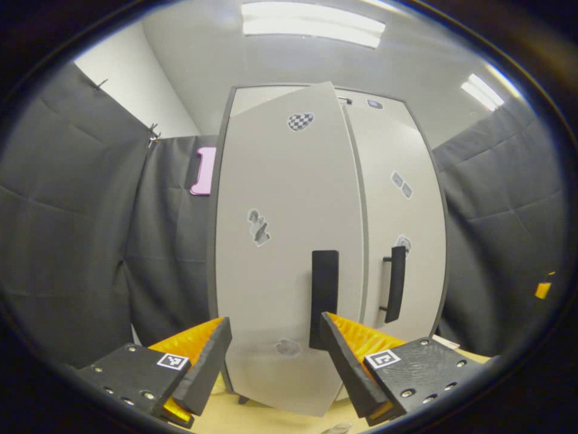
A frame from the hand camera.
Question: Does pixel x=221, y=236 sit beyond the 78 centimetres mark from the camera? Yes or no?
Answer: No.

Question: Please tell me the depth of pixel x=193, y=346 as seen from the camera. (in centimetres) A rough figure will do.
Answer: ~8 centimetres.

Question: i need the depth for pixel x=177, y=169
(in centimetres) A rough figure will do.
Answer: ~100 centimetres.

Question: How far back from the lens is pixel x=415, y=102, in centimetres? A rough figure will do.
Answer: ~154 centimetres.

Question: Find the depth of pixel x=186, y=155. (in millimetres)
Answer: ~1049 millimetres.

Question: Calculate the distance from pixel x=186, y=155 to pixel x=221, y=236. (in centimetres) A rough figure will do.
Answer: ~99 centimetres.

